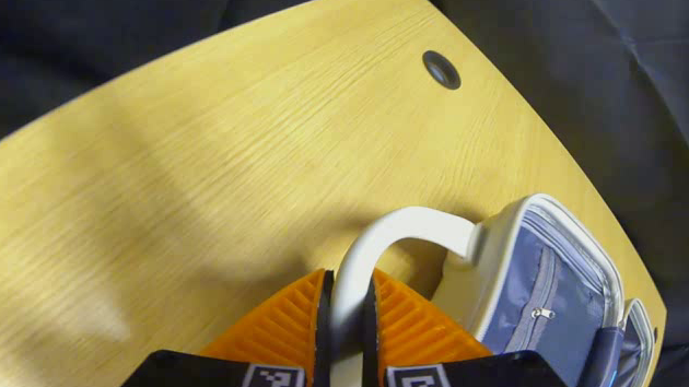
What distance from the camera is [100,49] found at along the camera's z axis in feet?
1.414

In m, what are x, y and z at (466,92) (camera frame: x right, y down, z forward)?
(0.124, -0.112, 0.320)

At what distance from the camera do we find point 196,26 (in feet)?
1.475

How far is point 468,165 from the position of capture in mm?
275

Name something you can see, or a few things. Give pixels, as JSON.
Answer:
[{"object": "handle", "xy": [385, 244]}]

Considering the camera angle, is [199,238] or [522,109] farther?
[522,109]

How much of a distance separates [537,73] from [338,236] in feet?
1.255

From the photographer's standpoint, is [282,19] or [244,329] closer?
[244,329]

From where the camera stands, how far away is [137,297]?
120 millimetres

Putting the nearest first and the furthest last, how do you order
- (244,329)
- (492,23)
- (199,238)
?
(244,329), (199,238), (492,23)

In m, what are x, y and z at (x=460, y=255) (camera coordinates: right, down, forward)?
(0.061, 0.040, 0.177)

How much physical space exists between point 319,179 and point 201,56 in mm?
106

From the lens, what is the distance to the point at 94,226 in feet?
0.388

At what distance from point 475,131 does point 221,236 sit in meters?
0.247

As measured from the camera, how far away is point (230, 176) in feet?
0.532

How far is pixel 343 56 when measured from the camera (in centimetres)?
23.7

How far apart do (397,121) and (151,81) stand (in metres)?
0.168

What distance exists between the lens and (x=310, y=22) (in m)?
0.231
